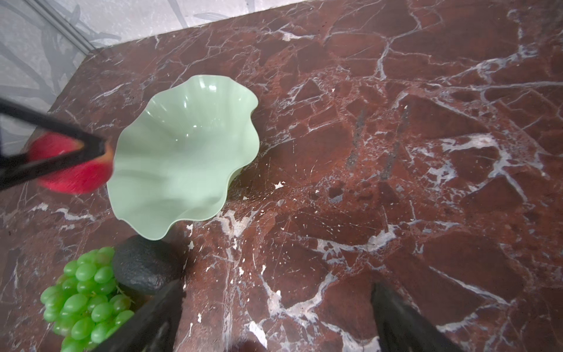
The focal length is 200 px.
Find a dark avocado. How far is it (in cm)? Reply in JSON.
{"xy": [146, 267], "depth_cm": 22.1}
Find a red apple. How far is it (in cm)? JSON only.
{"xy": [72, 170], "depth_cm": 17.3}
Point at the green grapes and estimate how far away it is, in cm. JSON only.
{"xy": [82, 298], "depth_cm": 22.9}
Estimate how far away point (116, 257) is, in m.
0.23
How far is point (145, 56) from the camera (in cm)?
51.8
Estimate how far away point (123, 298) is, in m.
0.24
